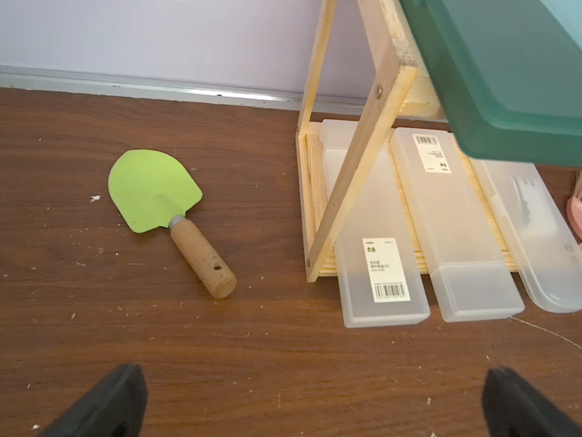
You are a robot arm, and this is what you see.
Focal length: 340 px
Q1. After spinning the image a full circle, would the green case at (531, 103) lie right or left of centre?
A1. right

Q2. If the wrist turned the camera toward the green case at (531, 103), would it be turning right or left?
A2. right

